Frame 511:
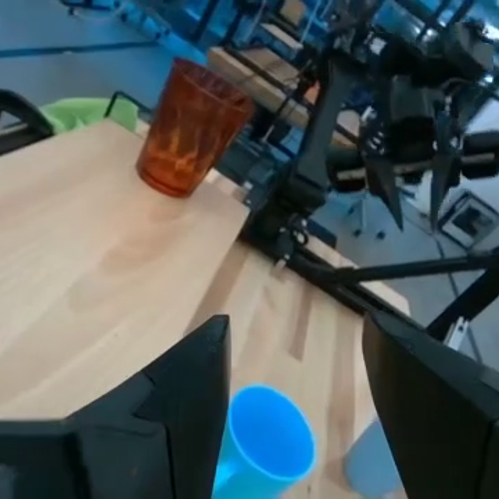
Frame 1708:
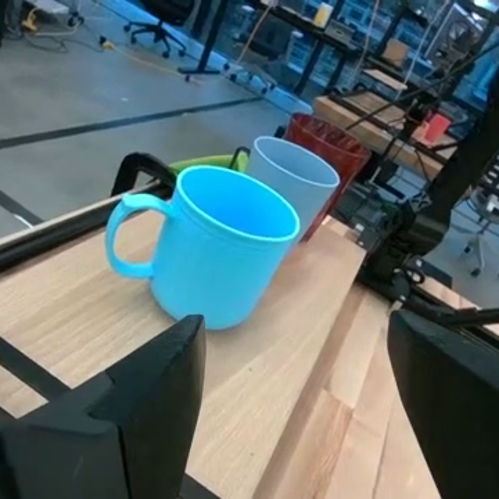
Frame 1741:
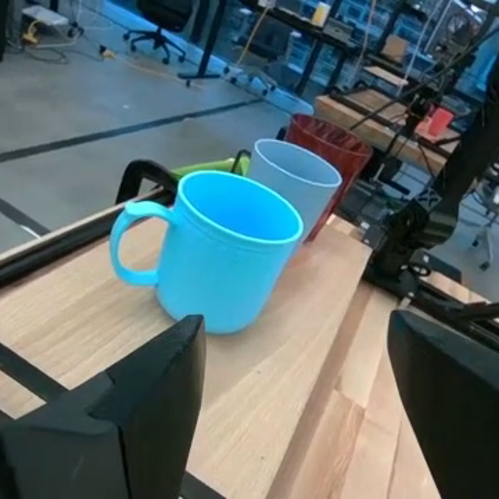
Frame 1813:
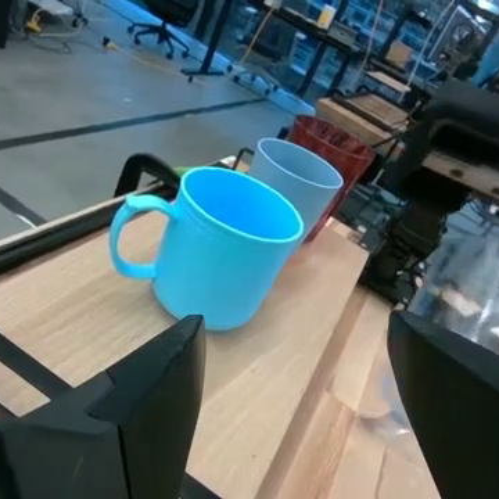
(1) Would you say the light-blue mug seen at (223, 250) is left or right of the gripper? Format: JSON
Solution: {"estimate": "left"}
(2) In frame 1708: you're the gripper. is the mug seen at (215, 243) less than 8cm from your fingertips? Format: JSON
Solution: {"estimate": false}
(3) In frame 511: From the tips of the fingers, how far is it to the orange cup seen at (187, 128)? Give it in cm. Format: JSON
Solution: {"estimate_cm": 34.3}
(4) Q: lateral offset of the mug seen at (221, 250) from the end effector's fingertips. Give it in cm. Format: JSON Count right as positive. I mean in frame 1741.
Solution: {"right_cm": -3.1}
